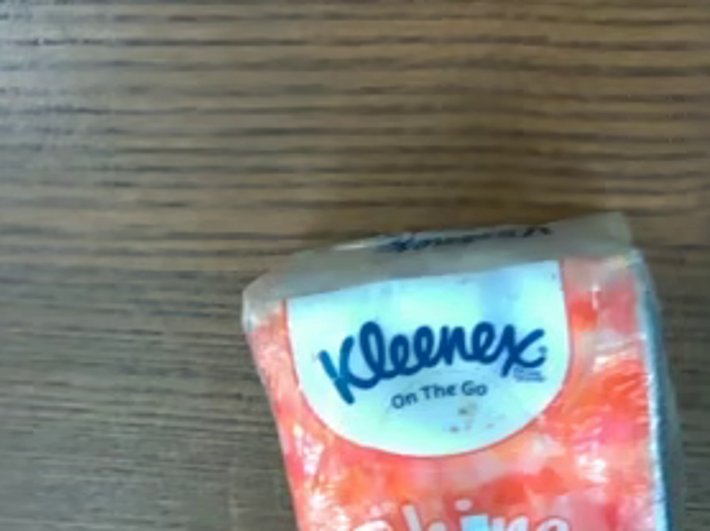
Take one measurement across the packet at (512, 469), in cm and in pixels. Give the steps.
Physical span: about 5.3 cm
Edge pixels: (294, 507), (676, 441)
Span in the image = sqrt((676 - 294)^2 + (507 - 441)^2) = 388 px
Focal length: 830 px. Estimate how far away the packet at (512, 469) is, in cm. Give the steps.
Distance = focal length * physical span / span in the image = 830 * 5.3 / 388 = 11.3 cm
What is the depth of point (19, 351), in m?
0.142
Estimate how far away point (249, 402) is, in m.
0.143
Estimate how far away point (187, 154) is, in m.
0.130
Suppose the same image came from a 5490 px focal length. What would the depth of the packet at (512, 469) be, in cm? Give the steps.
Distance = focal length * physical span / span in the image = 5490 * 5.3 / 388 = 75.0 cm
